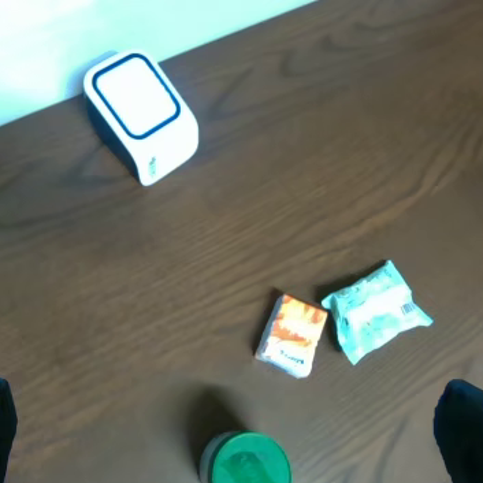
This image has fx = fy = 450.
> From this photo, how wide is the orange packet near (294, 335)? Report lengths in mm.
Around 58 millimetres.
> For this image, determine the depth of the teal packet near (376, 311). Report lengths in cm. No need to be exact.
Around 49 centimetres.
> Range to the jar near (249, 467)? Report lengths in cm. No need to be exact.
Around 36 centimetres.
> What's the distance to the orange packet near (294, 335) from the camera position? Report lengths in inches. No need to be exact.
Around 18 inches.
